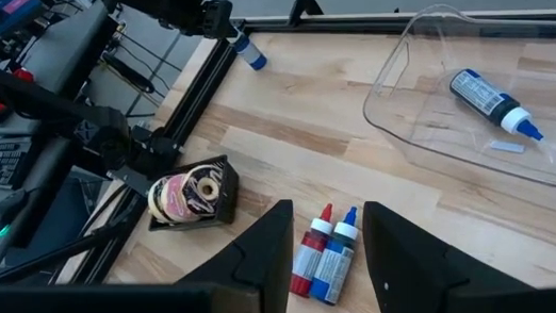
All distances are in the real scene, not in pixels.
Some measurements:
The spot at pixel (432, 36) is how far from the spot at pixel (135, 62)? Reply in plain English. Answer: The spot at pixel (432, 36) lies at a distance from the spot at pixel (135, 62) of about 351.9cm.
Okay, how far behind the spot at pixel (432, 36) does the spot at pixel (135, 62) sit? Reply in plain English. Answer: Seen from the camera, the spot at pixel (135, 62) lies further off than the spot at pixel (432, 36) by about 301.6cm.
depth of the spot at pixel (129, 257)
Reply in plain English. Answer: The spot at pixel (129, 257) sits 68.5cm from the camera.
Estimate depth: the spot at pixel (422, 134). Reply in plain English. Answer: The estimated depth of the spot at pixel (422, 134) from the camera is 45.2cm.
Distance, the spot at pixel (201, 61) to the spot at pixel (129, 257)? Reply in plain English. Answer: A string stretched from the spot at pixel (201, 61) to the spot at pixel (129, 257) would measure 47.4cm.
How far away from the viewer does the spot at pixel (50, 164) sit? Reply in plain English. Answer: The scene depth at the spot at pixel (50, 164) is 95.9cm.
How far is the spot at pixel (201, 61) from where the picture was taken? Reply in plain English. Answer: In this image, the depth of the spot at pixel (201, 61) is roughly 86.2cm.
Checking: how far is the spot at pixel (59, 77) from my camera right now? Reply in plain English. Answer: The estimated depth of the spot at pixel (59, 77) from the camera is 98.1cm.
